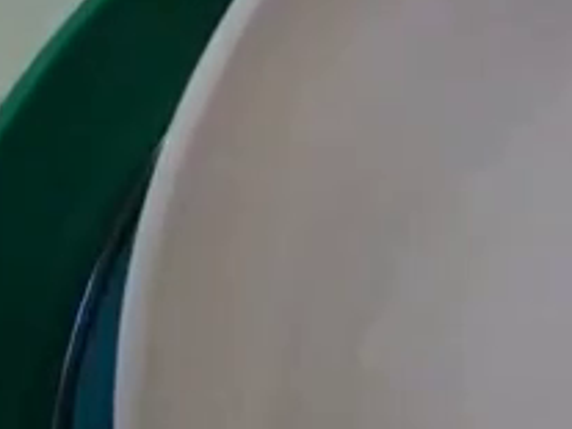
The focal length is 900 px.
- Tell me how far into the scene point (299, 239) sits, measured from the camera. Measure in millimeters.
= 130
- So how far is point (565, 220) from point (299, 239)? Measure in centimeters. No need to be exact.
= 4
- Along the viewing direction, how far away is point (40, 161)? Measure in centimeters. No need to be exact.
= 14
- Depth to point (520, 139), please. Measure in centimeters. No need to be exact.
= 15
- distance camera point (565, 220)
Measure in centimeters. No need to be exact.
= 15
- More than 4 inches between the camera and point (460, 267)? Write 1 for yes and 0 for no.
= 1
